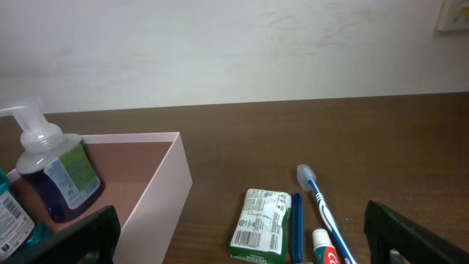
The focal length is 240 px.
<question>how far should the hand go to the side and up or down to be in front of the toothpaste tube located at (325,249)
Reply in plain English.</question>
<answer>The offset is 8.9 centimeters right and 12.8 centimeters down.</answer>
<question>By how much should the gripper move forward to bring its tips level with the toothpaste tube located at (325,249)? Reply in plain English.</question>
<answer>9.0 centimeters ahead.</answer>
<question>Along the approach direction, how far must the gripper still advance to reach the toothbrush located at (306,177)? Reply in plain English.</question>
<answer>It's 19.9 centimeters.</answer>
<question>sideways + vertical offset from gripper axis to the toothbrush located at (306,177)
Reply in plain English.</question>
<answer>To center the toothbrush located at (306,177) on the tool axis, the gripper moves 10.0 centimeters right and 12.1 centimeters down.</answer>
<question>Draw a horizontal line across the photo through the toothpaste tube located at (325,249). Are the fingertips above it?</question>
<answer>Yes.</answer>
